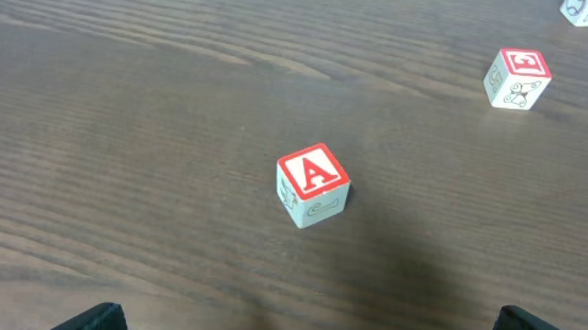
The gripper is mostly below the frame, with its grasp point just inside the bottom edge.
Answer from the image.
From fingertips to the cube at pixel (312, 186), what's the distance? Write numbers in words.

eleven centimetres

